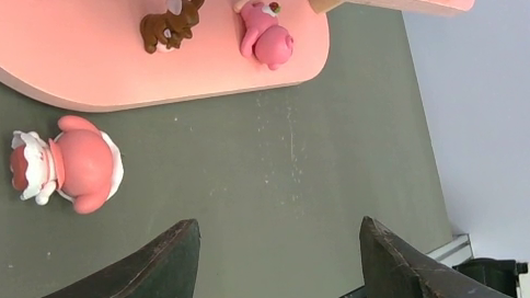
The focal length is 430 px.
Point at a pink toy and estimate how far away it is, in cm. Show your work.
Location: (78, 164)
Endpoints: (13, 150), (122, 174)
Size in pixels = sqrt((122 - 13)^2 + (174 - 150)^2) = 112 px
Actual size: about 6.3 cm
Distance from the camera = focal length * actual size / size in pixels = 430 * 6.3 / 112 = 24.2 cm
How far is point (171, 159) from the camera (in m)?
0.337
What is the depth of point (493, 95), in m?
0.741
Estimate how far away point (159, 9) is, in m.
0.319
